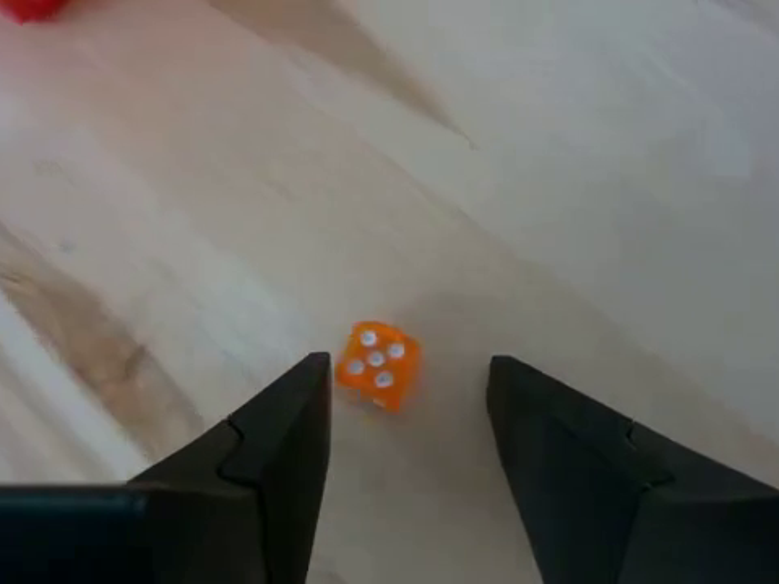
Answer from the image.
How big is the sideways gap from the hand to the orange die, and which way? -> 0.7 cm left
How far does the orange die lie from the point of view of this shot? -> 11.2 cm
